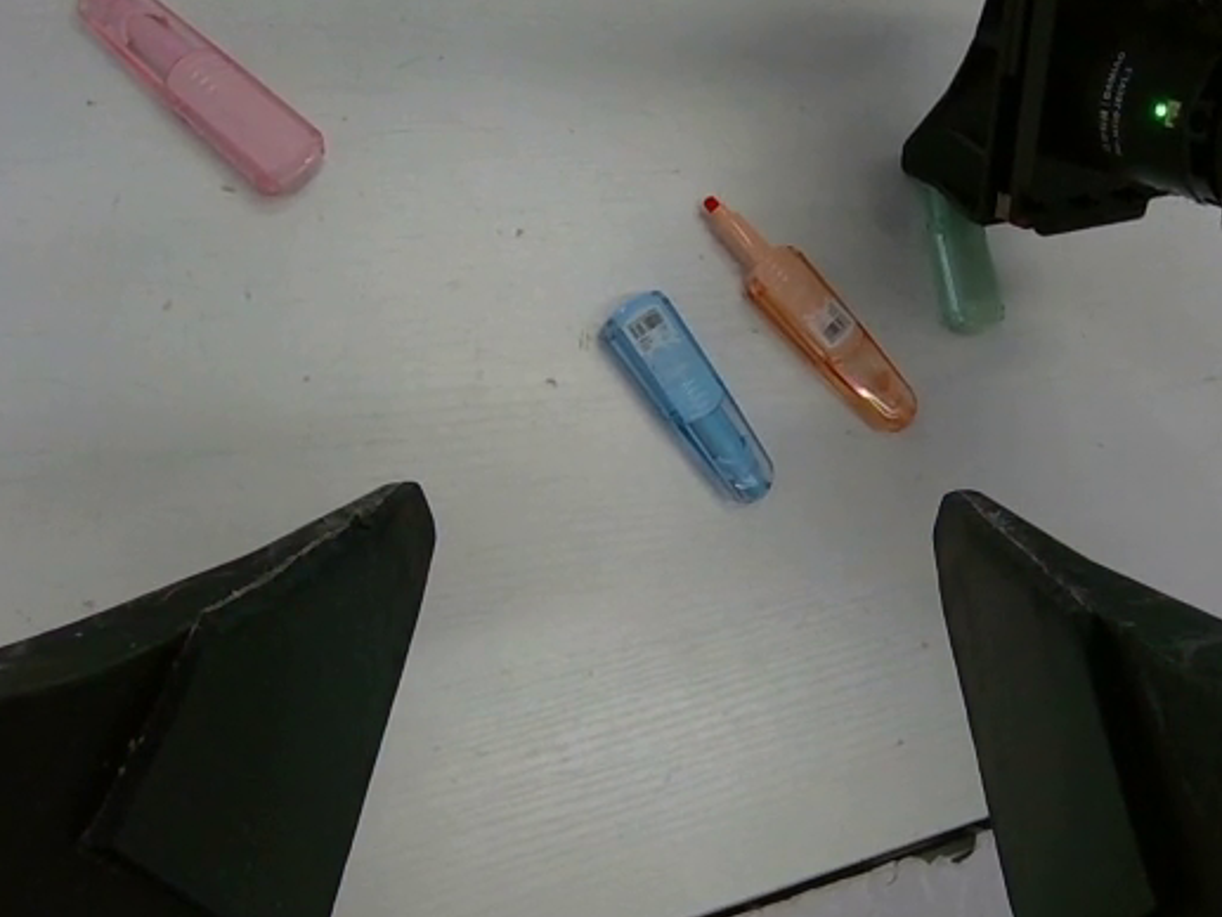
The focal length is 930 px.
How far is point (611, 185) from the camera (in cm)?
34.9
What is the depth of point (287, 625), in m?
0.101
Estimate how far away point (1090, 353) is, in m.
0.416
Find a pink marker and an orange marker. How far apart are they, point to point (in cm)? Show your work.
Pink marker: pixel (202, 86), depth ~ 29.3 cm
Orange marker: pixel (785, 287), depth ~ 35.2 cm
Difference in the image plane ~ 19.9 cm
Depth difference = 35.2 - 29.3 = 5.9 cm
Distance = sqrt(difference in the image plane**2 + depth difference**2) = sqrt(19.9**2 + 5.9**2) = 20.8 cm
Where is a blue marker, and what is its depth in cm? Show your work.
Pixel: (644, 334)
Opposite edges: (624, 303), (765, 492)
Size in pixels = sqrt((765 - 624)**2 + (492 - 303)**2) = 236 px
Real size ~ 8.5 cm
Distance = focal length * real size / size in pixels = 930 * 8.5 / 236 = 33.5 cm
